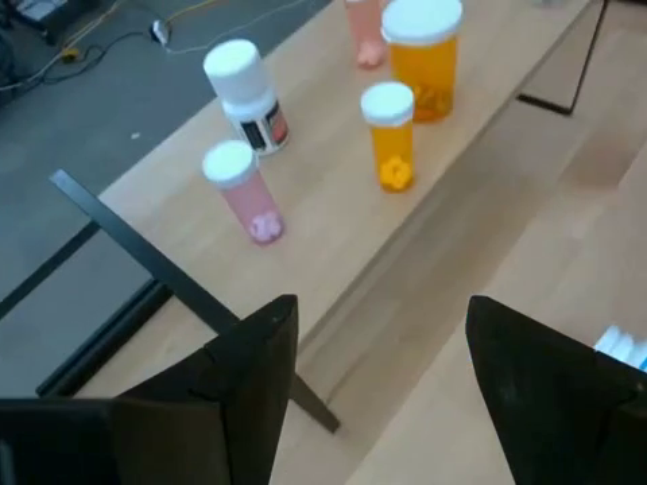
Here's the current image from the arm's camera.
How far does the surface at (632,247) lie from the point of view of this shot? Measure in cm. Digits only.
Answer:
36.2
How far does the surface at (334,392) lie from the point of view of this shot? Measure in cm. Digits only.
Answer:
35.1
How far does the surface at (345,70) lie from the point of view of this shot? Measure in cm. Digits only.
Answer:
33.9
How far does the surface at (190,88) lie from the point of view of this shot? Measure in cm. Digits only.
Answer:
192.4
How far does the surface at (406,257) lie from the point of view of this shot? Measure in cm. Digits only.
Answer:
40.5
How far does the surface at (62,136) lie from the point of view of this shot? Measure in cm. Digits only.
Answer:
192.9
